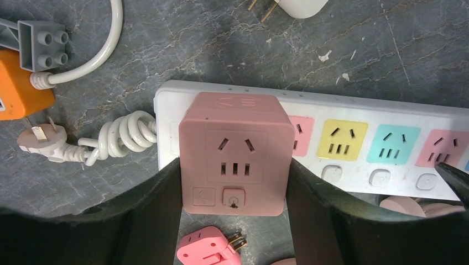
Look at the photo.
Question: How far must I translate sideways so my jaws align with the white power strip at 401,179? Report lengths in cm. Round it. Reply in plain English.
Answer: For the white power strip at 401,179: 14cm right.

Question: In the photo, does the orange socket at 23,100 appear to the left of the hand?
Answer: Yes

Question: Measure how far the pink adapter at 236,130 is from the gripper's fingertips. Report lengths in cm. Round it. Reply in plain English.
Answer: About 4cm.

